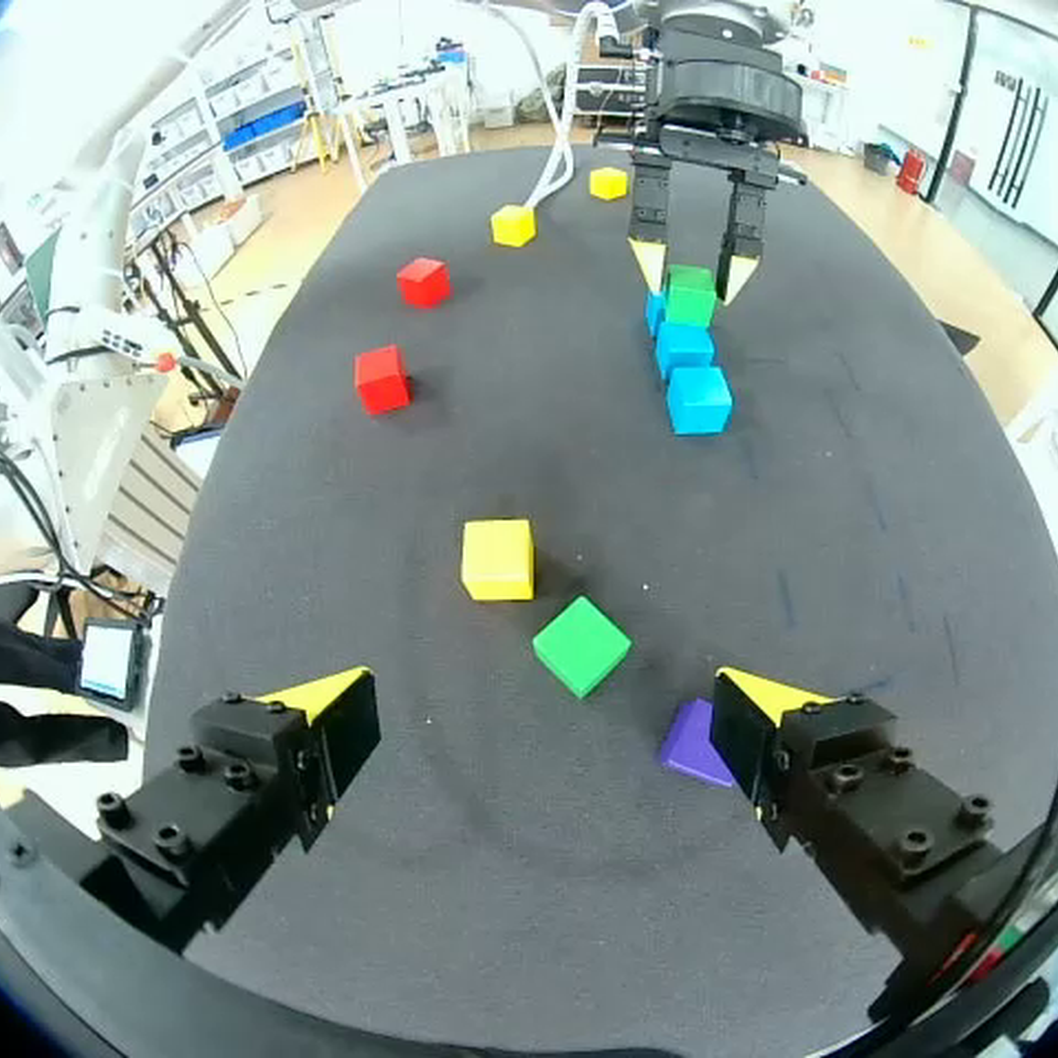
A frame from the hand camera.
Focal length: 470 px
Consider the blue cube at 702,397. Is the yellow cube at 494,545 to its right or its left in the image? Format: JSON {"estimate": "left"}
Would you say the green cube at 583,644 is narrower than 0.7 inches? Format: JSON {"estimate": false}
